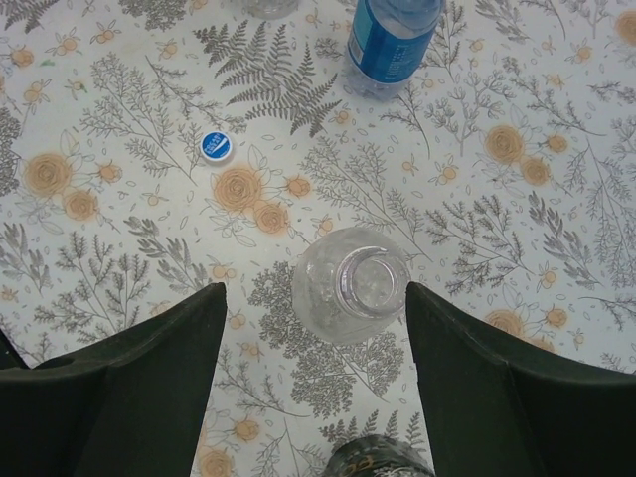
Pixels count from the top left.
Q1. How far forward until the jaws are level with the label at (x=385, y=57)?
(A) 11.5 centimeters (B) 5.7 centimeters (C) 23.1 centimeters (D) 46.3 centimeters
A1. (C) 23.1 centimeters

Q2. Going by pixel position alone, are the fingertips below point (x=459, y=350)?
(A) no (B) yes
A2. (A) no

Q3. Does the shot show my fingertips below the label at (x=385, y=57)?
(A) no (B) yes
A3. (B) yes

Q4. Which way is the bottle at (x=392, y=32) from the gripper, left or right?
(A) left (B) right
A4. (B) right

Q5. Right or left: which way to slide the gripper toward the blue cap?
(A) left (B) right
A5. (A) left

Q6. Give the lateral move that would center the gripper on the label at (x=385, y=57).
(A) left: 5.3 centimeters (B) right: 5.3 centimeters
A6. (B) right: 5.3 centimeters

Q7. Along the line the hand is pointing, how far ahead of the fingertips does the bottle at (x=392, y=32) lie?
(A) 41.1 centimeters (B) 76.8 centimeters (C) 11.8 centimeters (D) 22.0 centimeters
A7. (D) 22.0 centimeters

